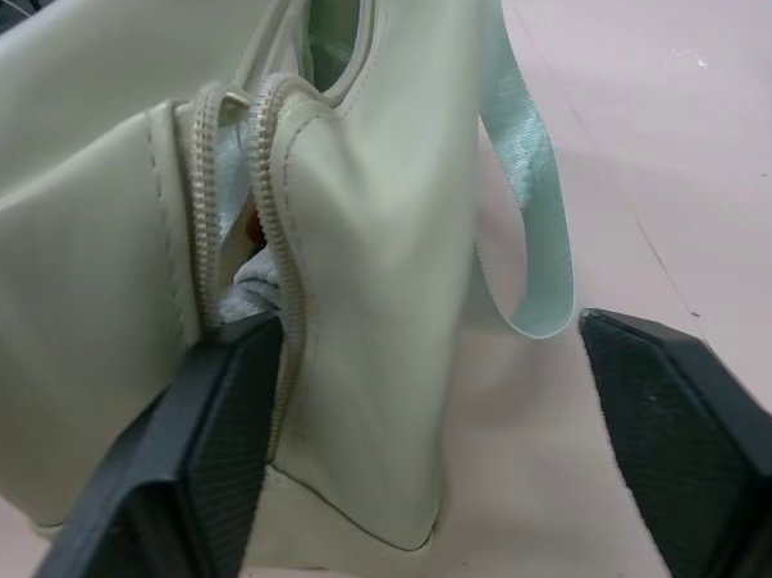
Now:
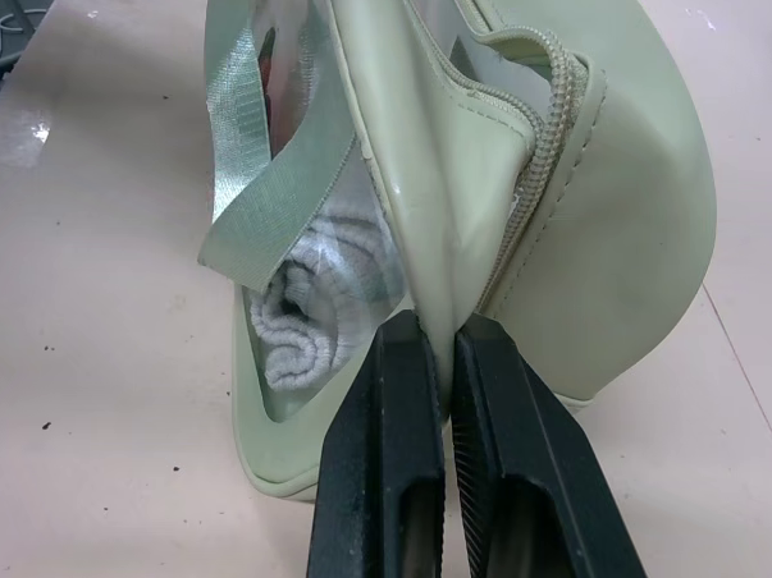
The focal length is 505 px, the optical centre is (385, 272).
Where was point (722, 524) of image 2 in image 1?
out of view
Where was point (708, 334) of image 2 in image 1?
hidden
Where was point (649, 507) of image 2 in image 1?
out of view
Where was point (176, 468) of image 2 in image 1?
out of view
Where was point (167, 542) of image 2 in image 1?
out of view
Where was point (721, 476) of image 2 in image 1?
out of view
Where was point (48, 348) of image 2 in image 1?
out of view
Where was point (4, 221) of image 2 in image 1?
out of view
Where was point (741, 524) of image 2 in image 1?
out of view
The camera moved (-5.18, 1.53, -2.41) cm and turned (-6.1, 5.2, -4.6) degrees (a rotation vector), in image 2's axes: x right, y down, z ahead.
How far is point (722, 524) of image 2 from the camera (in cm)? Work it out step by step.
Match in image 1: out of view, so can't triangulate
Estimated depth ≈ 19.9 cm
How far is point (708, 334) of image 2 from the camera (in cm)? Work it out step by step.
Match in image 1: hidden, so can't triangulate
Estimated depth ≈ 25.4 cm
